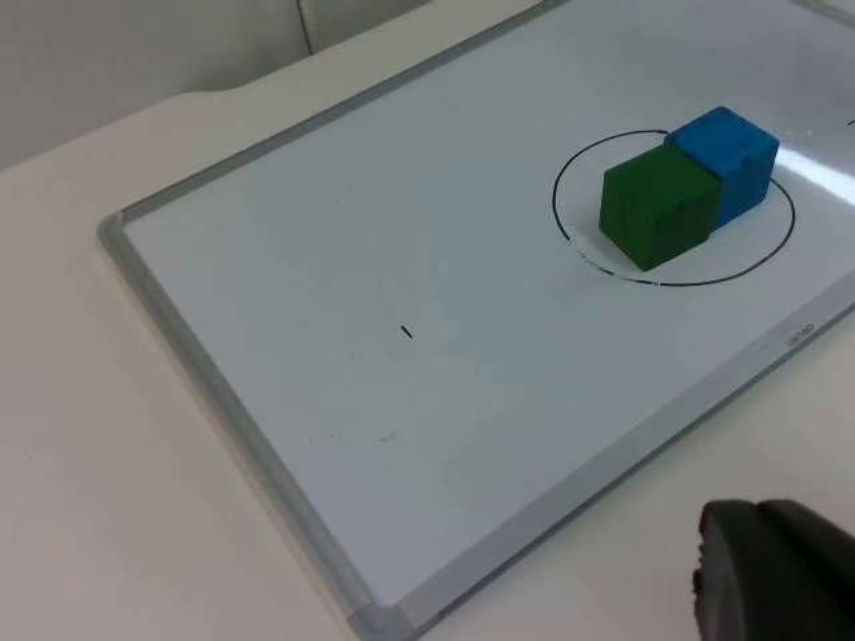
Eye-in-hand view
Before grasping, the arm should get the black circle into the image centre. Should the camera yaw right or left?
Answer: Right.
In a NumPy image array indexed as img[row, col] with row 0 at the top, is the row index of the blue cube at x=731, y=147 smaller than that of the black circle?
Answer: Yes.
